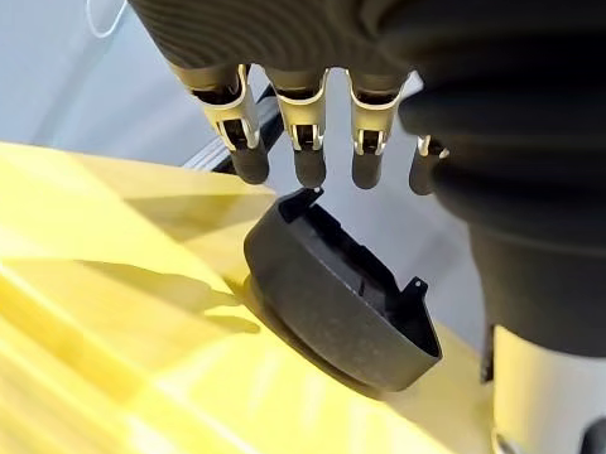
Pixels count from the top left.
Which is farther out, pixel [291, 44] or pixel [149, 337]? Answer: pixel [149, 337]
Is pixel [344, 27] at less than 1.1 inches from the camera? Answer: no
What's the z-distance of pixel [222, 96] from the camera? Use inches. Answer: about 5.7 inches
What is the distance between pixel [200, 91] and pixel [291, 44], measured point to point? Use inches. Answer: about 2.5 inches
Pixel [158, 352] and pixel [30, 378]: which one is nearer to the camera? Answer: pixel [30, 378]
